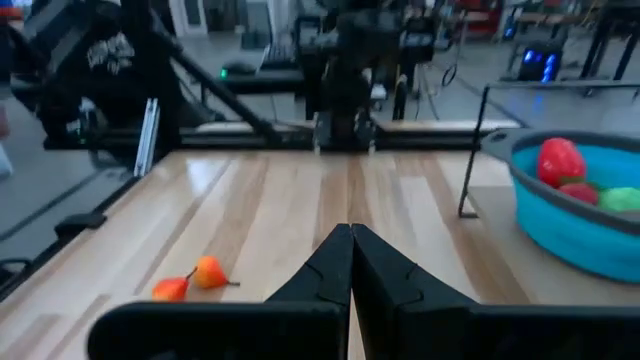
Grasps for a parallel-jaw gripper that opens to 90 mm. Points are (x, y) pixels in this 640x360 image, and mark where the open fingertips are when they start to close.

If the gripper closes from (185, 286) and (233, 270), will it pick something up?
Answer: Yes

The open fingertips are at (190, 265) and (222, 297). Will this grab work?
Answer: Yes

